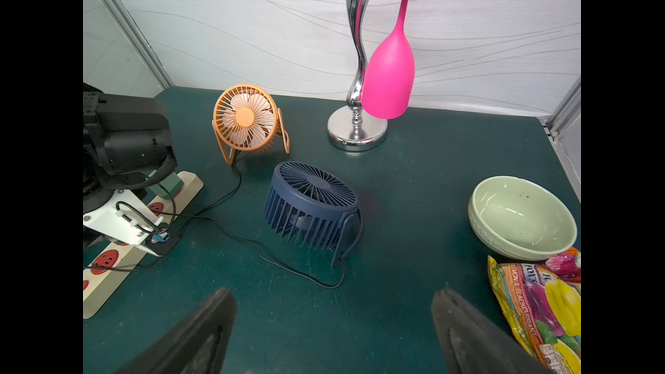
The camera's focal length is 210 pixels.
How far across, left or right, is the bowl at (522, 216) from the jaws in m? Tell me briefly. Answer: Probably 0.292 meters right.
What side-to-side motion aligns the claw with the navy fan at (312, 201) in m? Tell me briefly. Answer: For the navy fan at (312, 201): 0.023 meters left.
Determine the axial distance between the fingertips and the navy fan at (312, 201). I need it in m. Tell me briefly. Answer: 0.150 meters.
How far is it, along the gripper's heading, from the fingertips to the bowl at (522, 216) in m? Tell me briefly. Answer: 0.205 meters or so.
